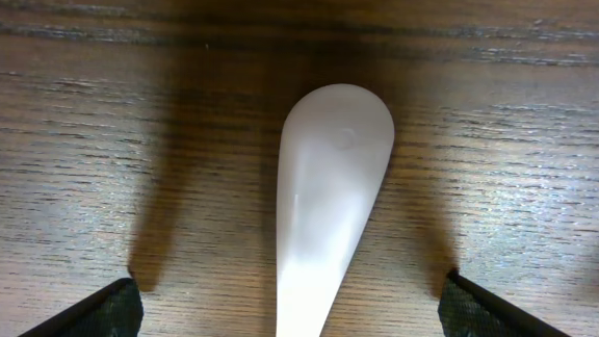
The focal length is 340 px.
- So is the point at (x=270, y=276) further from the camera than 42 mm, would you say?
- yes
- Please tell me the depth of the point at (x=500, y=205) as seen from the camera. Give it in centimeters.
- 8.1 cm
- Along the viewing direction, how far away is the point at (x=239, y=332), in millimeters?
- 109 mm
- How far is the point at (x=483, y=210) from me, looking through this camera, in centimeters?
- 8.2 cm
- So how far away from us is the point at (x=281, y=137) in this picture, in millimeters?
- 69 mm
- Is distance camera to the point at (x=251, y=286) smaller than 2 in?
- no
